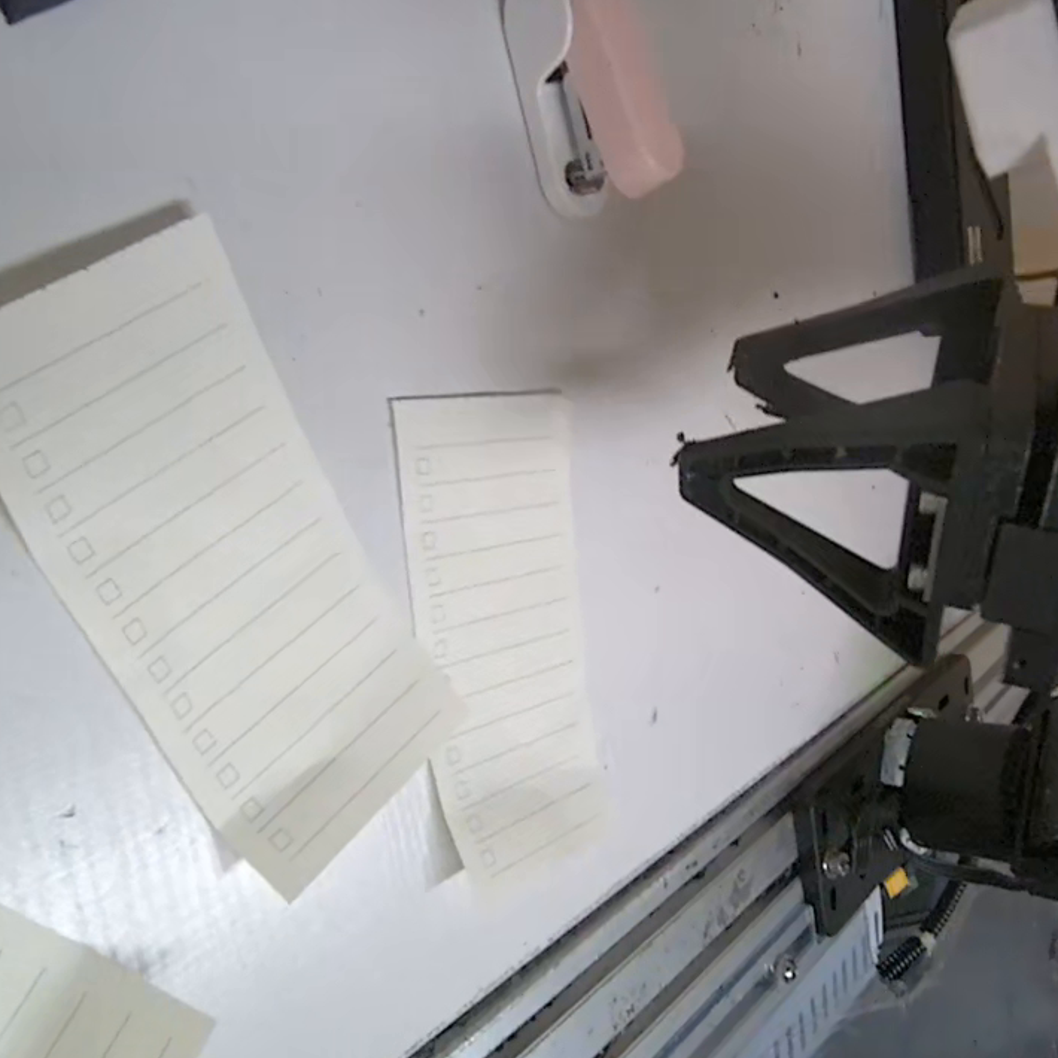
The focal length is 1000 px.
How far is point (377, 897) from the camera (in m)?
0.270
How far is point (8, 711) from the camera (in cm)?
20.0
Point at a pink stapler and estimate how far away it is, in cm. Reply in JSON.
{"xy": [596, 113], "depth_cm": 29.9}
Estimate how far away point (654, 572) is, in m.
0.362
